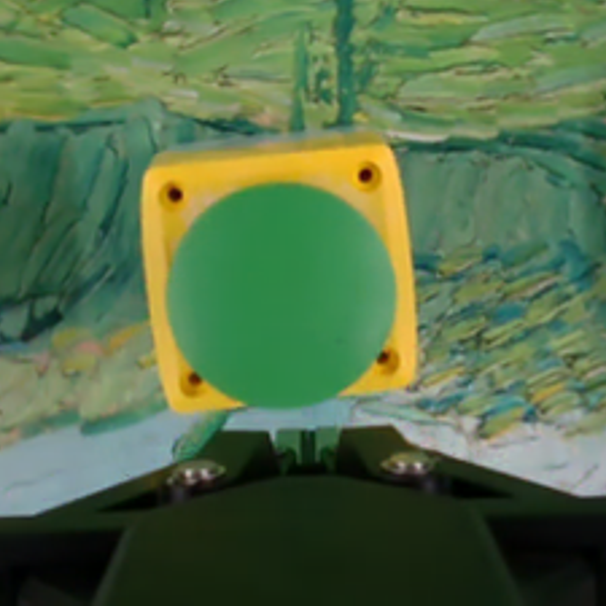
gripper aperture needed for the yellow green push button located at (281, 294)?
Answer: 0.059 m
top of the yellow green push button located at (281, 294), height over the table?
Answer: 0.085 m
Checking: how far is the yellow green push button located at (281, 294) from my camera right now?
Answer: 0.319 m
